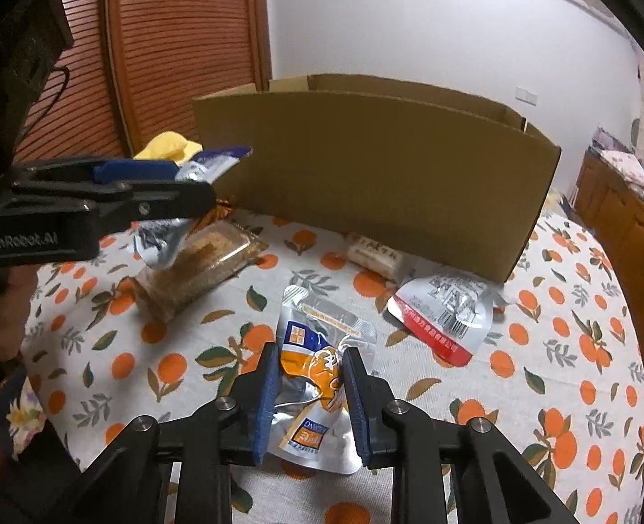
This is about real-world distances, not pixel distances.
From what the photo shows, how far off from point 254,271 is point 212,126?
0.472 feet

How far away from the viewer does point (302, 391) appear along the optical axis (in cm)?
10.9

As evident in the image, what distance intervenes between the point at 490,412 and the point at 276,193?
0.237 meters

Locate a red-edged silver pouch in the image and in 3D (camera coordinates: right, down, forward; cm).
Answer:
[444,310], at (7.8, 3.0, 16.3)

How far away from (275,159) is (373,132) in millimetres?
88

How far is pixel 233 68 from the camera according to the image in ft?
2.974

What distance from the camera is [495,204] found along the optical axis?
16.1 cm

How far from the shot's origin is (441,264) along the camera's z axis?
21.3cm

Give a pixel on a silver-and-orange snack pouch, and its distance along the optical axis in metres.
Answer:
(317, 373), 0.113 metres

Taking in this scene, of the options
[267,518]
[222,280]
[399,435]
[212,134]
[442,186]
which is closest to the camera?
[399,435]

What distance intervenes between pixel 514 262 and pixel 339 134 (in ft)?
0.530

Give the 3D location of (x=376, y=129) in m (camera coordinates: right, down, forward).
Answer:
(0.036, -0.088, 0.169)

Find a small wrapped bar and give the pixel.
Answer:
(374,255)

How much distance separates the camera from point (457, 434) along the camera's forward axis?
0.210ft

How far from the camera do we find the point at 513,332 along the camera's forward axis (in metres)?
0.161

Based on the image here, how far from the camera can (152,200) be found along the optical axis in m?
0.097

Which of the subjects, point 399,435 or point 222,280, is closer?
point 399,435

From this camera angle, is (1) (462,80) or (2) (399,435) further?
(1) (462,80)

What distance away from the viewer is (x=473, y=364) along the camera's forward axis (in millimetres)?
146

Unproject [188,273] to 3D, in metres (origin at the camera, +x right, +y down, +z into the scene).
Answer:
(-0.094, 0.007, 0.181)

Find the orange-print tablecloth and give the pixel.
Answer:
[544, 387]
